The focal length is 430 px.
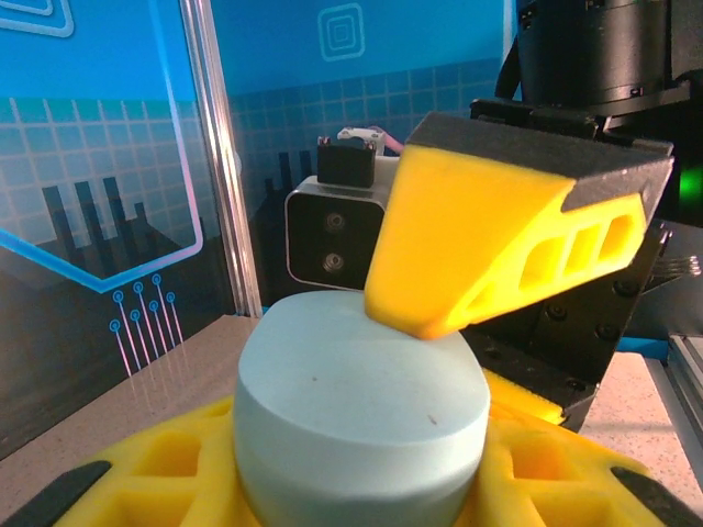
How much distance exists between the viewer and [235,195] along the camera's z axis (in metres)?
0.815

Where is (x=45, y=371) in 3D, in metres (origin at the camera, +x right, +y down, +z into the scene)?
(-0.392, 0.140, 0.542)

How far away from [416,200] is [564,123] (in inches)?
2.60

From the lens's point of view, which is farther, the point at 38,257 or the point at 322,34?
the point at 322,34

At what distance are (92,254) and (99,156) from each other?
0.456ft

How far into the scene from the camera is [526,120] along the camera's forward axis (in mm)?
130

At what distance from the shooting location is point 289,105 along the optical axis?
735 mm

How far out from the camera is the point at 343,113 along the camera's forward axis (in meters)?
0.704

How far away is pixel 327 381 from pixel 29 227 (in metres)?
0.603

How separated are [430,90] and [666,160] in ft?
1.991

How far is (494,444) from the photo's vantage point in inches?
2.74

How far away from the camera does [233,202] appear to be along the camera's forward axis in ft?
2.663

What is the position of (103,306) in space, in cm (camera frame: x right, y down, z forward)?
(-35.8, 6.4, 61.4)

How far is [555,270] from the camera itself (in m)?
0.081

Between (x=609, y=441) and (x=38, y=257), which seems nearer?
(x=609, y=441)

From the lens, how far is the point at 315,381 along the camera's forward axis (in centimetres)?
6.7

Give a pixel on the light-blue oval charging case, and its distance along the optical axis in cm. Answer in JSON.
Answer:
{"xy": [363, 401], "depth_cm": 6.3}

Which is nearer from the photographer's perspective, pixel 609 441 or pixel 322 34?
pixel 609 441
